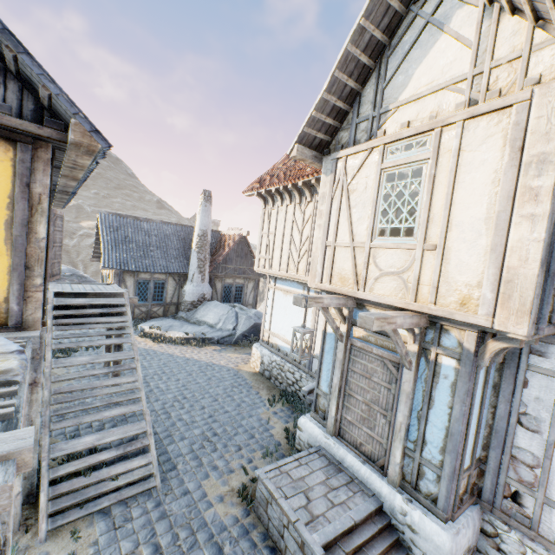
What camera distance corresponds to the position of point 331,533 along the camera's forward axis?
13.1 ft

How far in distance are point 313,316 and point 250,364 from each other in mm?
4384

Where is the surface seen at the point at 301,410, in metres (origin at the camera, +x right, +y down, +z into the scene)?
(0.72, 4.04, 8.41)

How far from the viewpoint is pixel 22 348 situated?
343cm

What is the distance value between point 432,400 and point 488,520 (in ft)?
6.71

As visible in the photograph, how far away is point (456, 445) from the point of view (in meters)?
4.02

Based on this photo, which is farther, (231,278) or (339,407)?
(231,278)

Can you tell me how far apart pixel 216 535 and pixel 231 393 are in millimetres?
4679

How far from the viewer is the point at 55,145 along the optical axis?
14.0 feet

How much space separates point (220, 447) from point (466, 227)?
6738 mm

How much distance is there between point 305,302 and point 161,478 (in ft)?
14.9

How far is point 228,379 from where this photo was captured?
10.1 m

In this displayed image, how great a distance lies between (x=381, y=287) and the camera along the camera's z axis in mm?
4984

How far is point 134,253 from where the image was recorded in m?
15.6

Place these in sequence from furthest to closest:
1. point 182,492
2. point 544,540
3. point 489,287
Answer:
1. point 182,492
2. point 544,540
3. point 489,287

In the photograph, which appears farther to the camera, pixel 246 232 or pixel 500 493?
pixel 246 232

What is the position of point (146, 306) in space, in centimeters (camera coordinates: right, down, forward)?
(-761, 168, 1608)

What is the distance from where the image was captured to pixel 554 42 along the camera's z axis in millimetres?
3445

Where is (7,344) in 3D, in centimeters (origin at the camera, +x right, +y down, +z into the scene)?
(-338, 84, 347)

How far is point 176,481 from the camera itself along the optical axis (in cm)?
546

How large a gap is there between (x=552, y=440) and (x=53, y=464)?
8617 mm

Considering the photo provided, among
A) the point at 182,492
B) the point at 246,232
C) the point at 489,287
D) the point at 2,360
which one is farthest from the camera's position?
the point at 246,232
